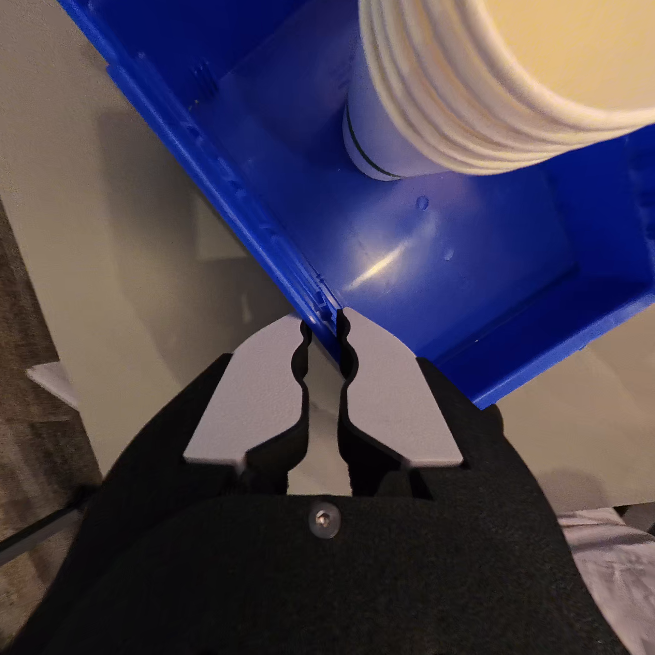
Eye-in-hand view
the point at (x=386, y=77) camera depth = 75 mm.
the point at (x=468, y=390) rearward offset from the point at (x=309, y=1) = 56 mm.
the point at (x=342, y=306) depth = 213 mm.
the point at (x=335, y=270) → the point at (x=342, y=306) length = 28 mm.
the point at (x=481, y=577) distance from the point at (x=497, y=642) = 7 mm.
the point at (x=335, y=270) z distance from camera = 203 mm.
